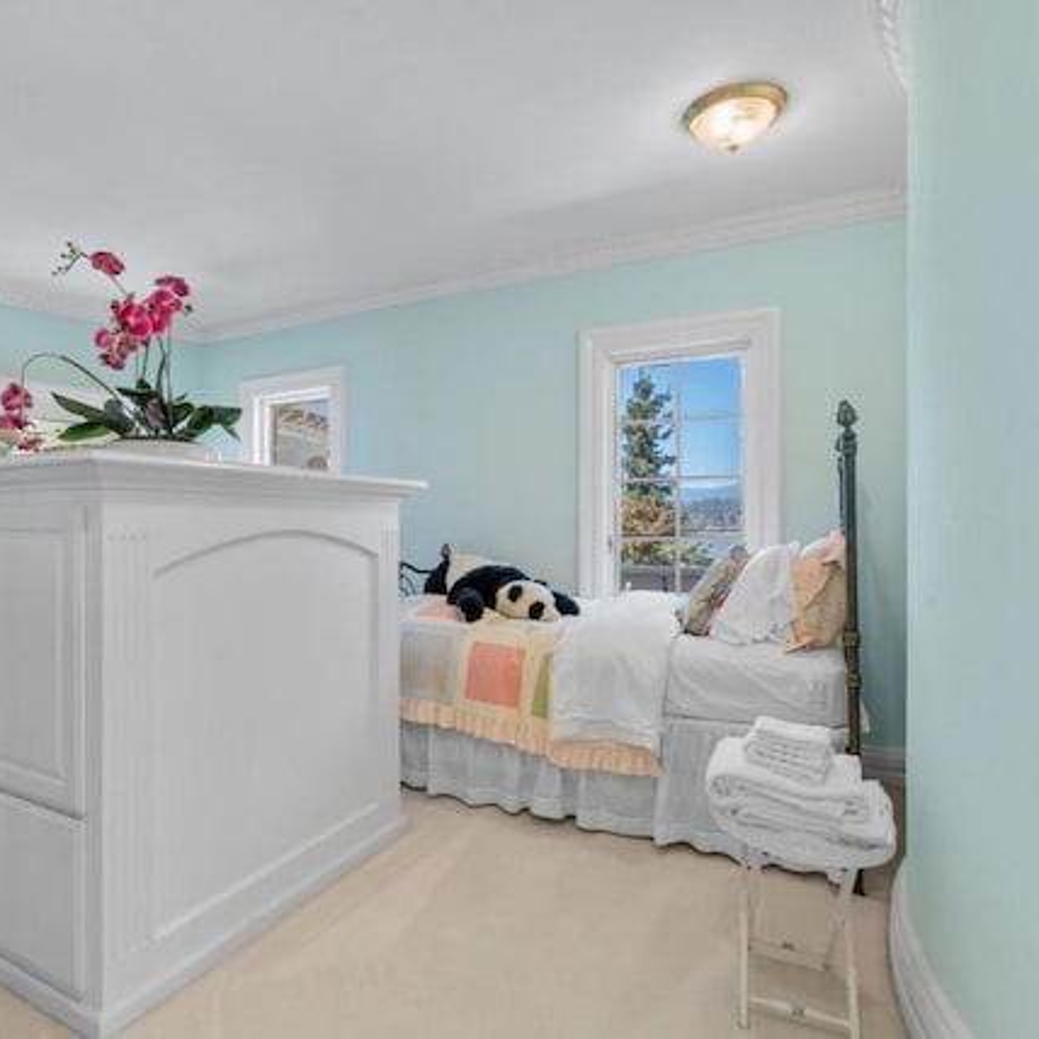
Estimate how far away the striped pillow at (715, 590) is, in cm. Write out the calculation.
Opposite edges: (736, 545), (687, 634)
Physical span ≈ 39.5 cm
Span in pixels = sqrt((736 - 687)^2 + (634 - 545)^2) = 102 px
Focal length ≈ 710 px
Depth = focal length * physical span / span in pixels = 710 * 39.5 / 102 = 275.0 cm
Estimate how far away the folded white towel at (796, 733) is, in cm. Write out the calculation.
Opposite edges: (747, 732), (835, 749)
Physical span ≈ 21.4 cm
Span in pixels = sqrt((835 - 747)^2 + (749 - 732)^2) = 90 px
Depth = focal length * physical span / span in pixels = 710 * 21.4 / 90 = 168.8 cm
